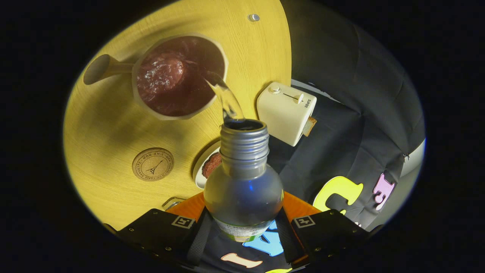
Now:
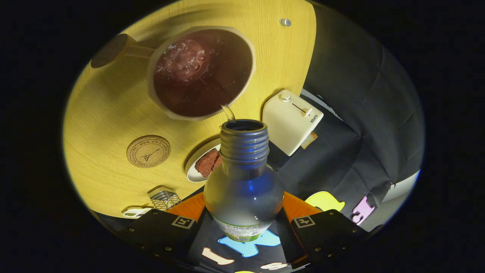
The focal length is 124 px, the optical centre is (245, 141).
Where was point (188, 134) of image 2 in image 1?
[188, 142]
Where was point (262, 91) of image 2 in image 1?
[250, 88]
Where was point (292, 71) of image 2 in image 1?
[274, 62]
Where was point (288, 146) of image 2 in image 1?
[289, 136]
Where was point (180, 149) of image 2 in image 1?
[184, 158]
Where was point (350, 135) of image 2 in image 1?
[350, 115]
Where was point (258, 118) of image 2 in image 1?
[254, 115]
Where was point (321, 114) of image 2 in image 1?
[314, 98]
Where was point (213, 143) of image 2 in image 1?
[214, 147]
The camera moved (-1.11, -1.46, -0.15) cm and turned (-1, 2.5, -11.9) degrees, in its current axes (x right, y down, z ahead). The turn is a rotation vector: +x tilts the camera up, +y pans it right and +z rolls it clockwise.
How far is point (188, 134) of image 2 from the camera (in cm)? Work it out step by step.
In image 1: (188, 142)
Lens distortion: too large to triangulate
Estimated depth ≈ 26.5 cm
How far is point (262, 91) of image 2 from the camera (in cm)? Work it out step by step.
In image 1: (250, 88)
Lens distortion: too large to triangulate
Estimated depth ≈ 33.3 cm
